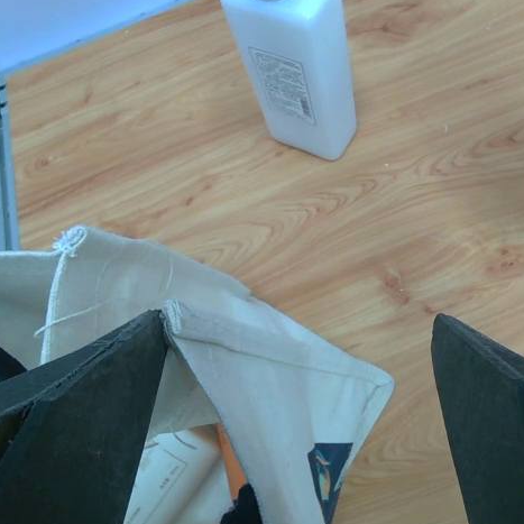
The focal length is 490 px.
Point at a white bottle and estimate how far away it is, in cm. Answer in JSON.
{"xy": [287, 26], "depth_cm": 31.3}
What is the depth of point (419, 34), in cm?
48.8
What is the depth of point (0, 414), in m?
0.070
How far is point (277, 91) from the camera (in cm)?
38.4
